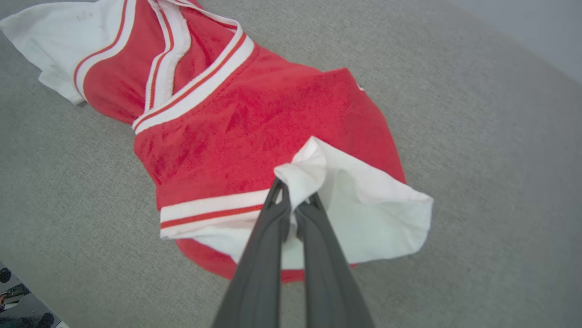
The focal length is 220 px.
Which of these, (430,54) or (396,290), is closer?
(396,290)

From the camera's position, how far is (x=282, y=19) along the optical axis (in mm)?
215

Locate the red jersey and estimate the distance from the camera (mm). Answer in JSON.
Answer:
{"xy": [255, 114], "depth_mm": 153}

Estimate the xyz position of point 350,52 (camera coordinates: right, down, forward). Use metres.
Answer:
(0.057, -0.103, 0.210)

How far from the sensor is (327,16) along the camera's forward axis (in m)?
0.22

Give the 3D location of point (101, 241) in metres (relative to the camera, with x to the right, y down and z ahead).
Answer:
(-0.154, 0.065, 0.174)

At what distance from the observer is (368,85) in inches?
7.96

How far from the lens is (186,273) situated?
0.17m

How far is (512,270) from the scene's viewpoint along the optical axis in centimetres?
17.5

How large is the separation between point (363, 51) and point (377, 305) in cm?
22.0

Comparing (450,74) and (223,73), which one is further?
(450,74)

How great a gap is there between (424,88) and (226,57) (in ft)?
0.59

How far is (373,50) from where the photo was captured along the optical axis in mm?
213

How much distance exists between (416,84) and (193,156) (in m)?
0.20

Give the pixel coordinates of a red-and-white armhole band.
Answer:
(209,212)

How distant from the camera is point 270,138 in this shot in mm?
151

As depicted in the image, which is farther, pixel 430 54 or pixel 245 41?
pixel 430 54

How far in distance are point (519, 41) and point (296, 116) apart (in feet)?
0.99

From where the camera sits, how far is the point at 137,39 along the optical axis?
0.625 feet
